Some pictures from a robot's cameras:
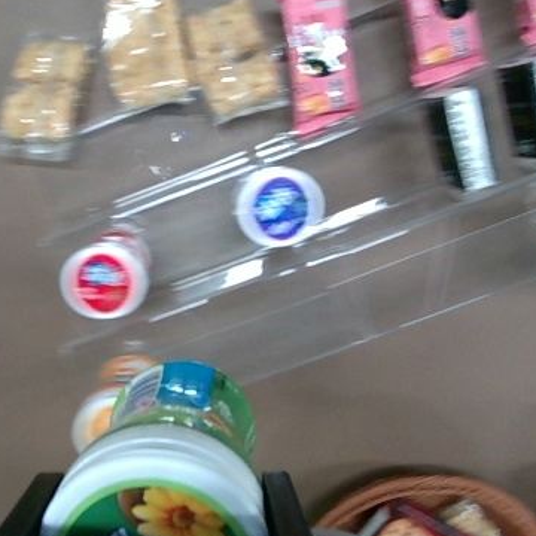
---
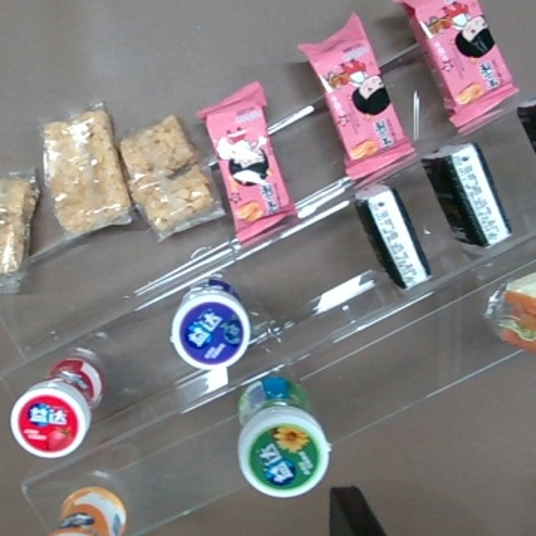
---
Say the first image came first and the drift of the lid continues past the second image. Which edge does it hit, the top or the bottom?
The bottom.
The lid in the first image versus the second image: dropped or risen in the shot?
Risen.
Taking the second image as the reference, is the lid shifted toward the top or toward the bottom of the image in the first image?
Toward the top.
